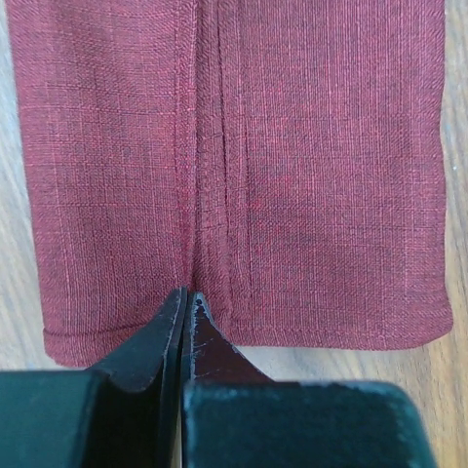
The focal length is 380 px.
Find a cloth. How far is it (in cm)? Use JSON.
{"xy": [238, 150], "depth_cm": 15.0}
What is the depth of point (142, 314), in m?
0.158
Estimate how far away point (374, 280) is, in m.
0.157
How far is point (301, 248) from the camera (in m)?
0.157
